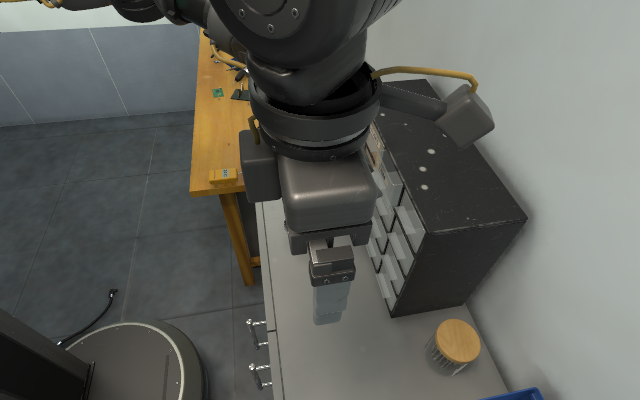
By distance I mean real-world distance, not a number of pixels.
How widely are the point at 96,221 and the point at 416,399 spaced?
184.4cm

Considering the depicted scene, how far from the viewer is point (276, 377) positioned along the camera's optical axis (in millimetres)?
645

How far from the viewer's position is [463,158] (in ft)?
1.977

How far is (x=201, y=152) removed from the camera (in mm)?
1161

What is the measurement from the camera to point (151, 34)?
2106 millimetres

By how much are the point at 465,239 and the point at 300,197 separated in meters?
0.432

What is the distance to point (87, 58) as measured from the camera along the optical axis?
2137 mm

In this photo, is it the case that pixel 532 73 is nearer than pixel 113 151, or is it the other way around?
pixel 532 73

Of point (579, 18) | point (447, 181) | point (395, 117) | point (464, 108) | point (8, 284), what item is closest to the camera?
point (464, 108)

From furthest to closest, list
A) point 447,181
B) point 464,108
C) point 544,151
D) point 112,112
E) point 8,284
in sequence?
point 112,112
point 8,284
point 447,181
point 544,151
point 464,108

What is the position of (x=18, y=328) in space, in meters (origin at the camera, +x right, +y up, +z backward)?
(-0.737, -0.314, -0.858)

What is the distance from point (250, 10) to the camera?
0.130m

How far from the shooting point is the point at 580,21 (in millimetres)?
415

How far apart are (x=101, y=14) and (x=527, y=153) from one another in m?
2.338

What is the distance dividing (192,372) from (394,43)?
1.206 meters

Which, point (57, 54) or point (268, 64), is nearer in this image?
point (268, 64)

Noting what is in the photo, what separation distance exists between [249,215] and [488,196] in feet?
3.316

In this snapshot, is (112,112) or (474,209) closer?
(474,209)

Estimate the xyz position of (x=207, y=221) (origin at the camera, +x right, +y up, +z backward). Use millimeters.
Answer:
(-601, -115, -1873)

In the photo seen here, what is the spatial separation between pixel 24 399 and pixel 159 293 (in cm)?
75.3

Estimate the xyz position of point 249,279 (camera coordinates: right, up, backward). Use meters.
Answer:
(-0.319, -0.360, -1.588)

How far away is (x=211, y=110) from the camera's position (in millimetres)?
1317

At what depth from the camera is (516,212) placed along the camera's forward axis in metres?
0.526
